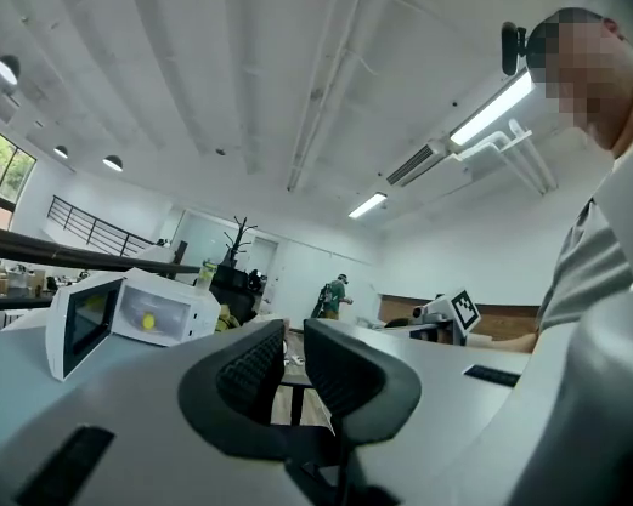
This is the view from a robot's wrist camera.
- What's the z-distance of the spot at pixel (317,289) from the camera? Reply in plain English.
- Approximately 4.63 m.
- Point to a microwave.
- (174,312)
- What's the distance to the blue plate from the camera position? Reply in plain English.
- I can't find the blue plate in this picture.
